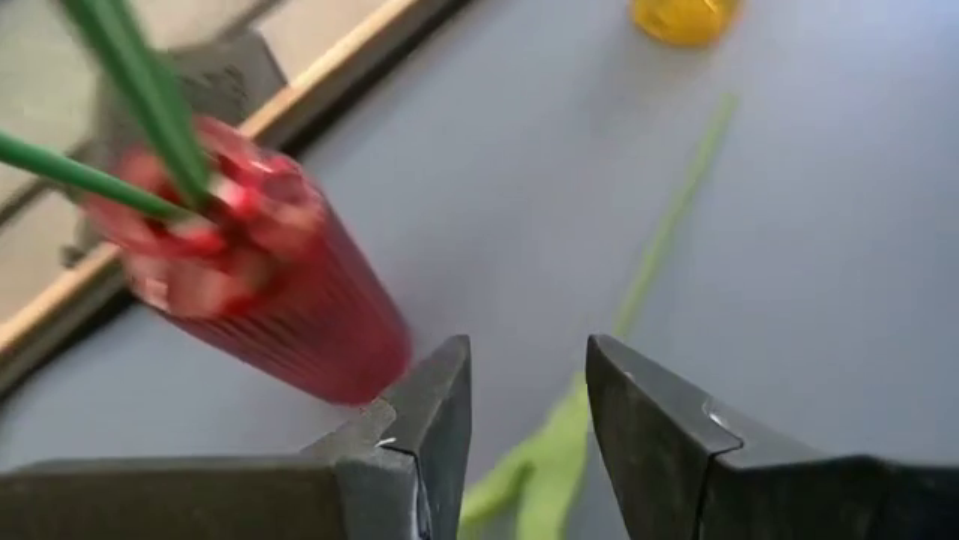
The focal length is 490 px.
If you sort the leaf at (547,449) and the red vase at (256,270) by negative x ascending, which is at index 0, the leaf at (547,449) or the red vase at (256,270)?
The leaf

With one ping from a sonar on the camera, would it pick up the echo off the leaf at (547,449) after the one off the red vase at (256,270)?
Yes

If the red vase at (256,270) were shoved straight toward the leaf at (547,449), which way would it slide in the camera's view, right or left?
Right

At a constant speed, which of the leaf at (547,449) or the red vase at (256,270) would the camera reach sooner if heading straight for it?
The red vase

